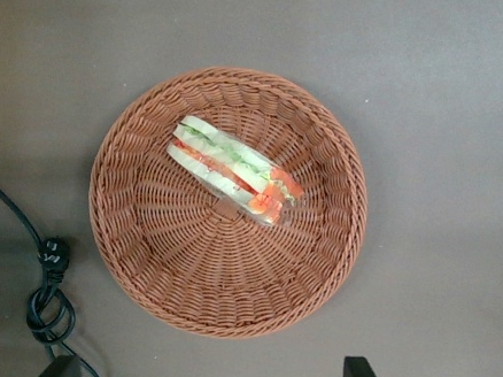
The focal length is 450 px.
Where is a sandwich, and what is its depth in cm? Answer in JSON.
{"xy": [235, 169], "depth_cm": 40.7}
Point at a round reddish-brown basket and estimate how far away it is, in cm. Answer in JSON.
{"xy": [211, 272], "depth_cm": 53.4}
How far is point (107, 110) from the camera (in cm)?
50.0
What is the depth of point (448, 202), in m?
0.513
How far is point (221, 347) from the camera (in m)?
0.576
